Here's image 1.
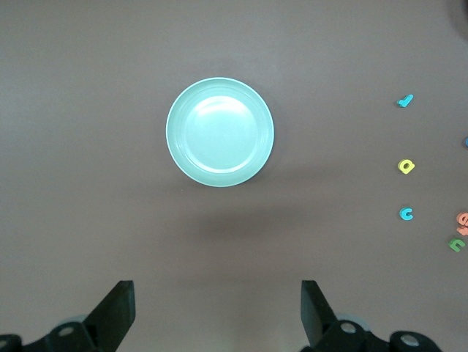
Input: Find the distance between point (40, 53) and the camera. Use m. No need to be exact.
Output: 0.52
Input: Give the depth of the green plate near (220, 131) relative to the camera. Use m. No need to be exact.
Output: 0.53
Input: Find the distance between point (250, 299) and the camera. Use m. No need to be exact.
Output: 0.61
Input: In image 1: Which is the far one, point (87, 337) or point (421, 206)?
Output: point (421, 206)
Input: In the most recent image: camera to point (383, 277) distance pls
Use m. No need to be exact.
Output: 0.59
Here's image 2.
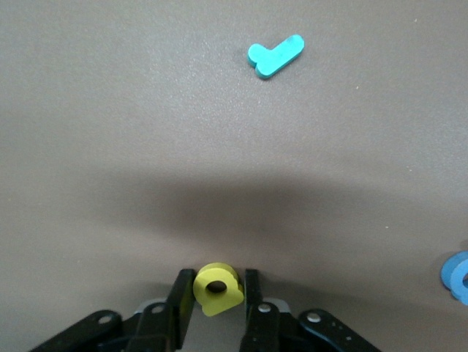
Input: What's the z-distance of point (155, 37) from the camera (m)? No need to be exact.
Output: 0.14
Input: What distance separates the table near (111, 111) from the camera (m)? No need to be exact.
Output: 0.14
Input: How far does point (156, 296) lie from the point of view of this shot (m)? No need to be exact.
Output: 0.16
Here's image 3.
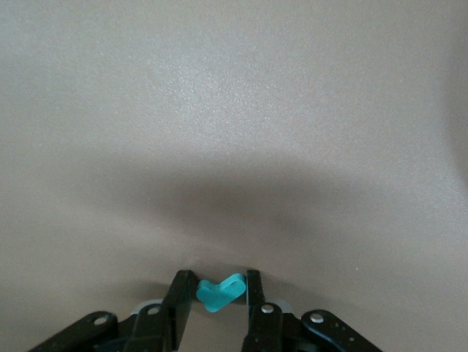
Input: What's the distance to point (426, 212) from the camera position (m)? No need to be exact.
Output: 0.15
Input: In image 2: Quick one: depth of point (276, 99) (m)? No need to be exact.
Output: 0.14
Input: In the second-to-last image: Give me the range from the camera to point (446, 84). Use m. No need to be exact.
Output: 0.14
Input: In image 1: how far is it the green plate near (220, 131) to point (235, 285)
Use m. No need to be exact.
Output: 0.33
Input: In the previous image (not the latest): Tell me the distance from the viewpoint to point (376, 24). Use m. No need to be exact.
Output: 0.14
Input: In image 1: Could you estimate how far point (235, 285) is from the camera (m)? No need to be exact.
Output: 0.61
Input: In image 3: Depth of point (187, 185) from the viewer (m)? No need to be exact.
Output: 0.15
